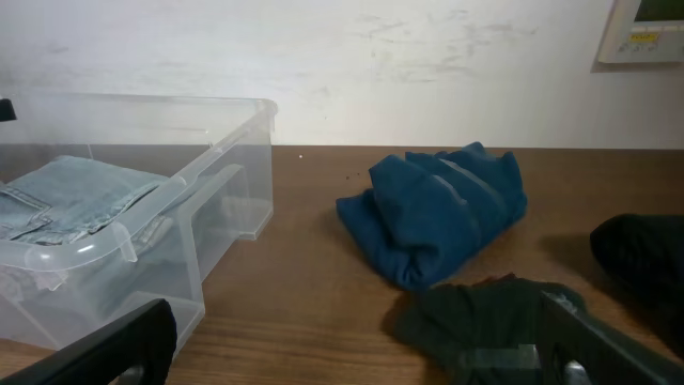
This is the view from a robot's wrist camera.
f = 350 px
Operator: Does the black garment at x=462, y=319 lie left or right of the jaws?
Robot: Right
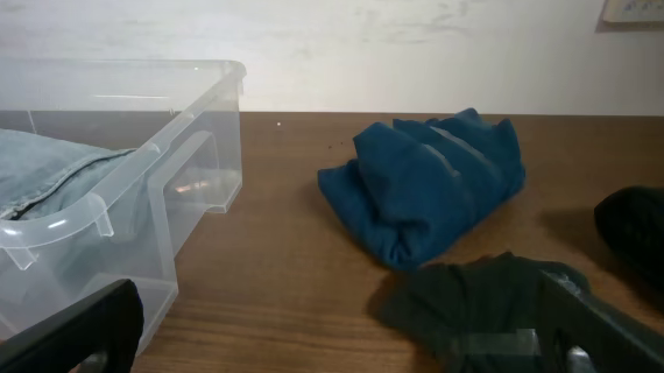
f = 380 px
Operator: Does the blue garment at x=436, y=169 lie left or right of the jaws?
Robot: Right
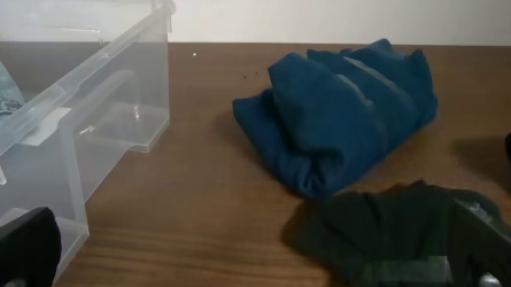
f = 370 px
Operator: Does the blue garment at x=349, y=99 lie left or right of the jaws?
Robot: Right
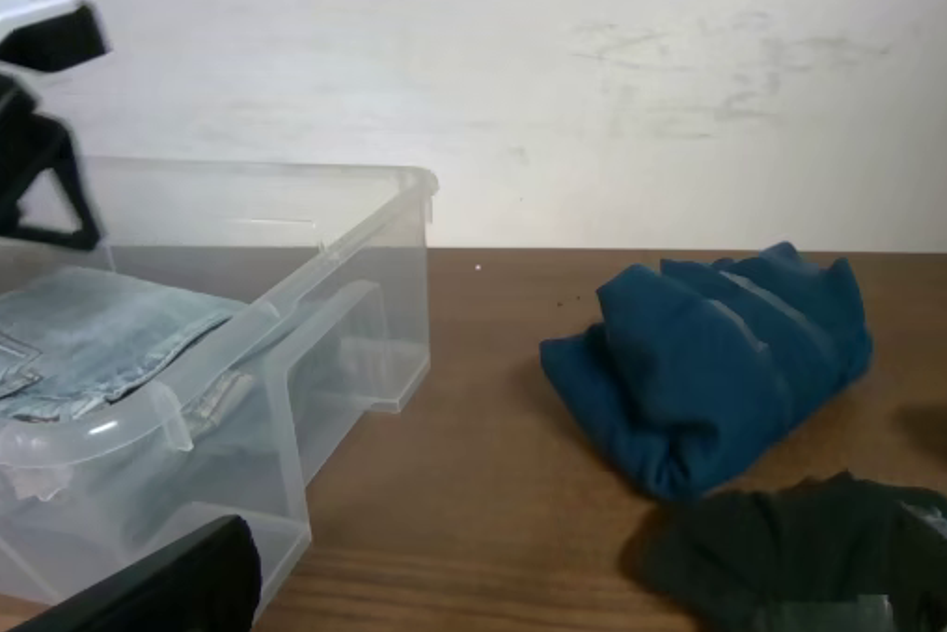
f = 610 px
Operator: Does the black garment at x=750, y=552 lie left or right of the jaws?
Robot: Right
